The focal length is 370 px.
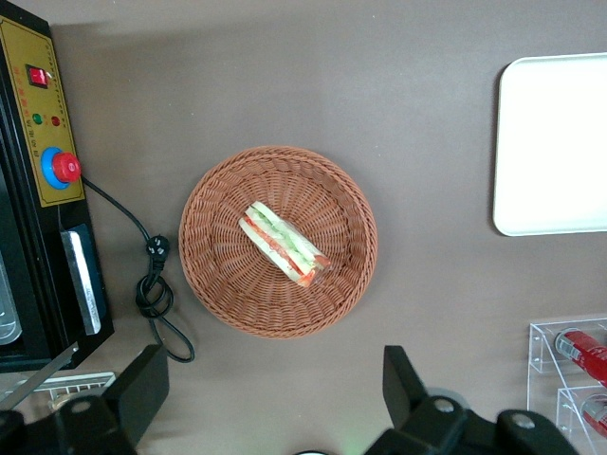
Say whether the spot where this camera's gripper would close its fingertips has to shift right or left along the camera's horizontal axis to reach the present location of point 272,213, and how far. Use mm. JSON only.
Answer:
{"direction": "left", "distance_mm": 36}

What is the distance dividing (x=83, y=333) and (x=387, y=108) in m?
0.56

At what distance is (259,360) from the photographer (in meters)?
0.64

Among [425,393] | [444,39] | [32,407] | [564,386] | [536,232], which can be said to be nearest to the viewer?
[425,393]

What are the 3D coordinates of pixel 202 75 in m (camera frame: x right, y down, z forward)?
(-0.154, -0.234, 0.544)

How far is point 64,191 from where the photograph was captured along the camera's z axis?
0.52 metres

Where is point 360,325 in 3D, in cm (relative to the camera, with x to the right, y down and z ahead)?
(9.3, 15.9, 62.7)

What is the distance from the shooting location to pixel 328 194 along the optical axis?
0.57m

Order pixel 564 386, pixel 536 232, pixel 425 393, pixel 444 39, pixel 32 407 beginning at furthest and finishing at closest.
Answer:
pixel 32 407
pixel 564 386
pixel 536 232
pixel 444 39
pixel 425 393

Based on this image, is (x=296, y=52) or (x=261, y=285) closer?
(x=296, y=52)

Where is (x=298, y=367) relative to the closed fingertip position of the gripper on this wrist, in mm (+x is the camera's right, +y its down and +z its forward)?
(-2, 184, 481)

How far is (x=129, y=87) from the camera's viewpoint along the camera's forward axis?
54.8 cm

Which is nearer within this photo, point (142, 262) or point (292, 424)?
point (142, 262)

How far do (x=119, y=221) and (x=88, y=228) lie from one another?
0.05 metres

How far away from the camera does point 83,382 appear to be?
2.125ft

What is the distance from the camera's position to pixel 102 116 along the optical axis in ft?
1.83

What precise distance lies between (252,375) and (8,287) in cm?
39.0

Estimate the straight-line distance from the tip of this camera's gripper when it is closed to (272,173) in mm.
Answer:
423

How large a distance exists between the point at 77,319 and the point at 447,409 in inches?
22.48

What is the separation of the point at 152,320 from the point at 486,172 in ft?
1.94

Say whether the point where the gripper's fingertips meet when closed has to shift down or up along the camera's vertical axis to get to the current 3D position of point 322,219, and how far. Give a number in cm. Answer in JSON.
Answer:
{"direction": "up", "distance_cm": 7.3}

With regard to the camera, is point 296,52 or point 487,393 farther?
point 487,393

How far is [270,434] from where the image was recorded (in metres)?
0.67

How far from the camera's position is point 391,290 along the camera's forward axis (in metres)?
0.61

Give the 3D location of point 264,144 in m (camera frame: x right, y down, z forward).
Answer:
(-0.064, -0.135, 0.565)

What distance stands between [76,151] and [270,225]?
331 millimetres

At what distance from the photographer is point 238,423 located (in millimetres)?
669
